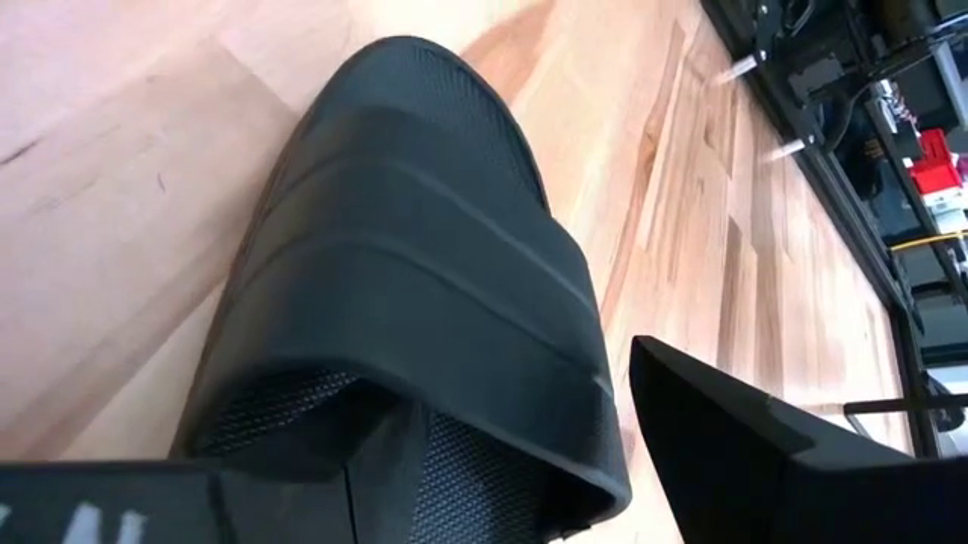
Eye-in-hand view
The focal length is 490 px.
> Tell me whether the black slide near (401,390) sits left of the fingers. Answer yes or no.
Yes.
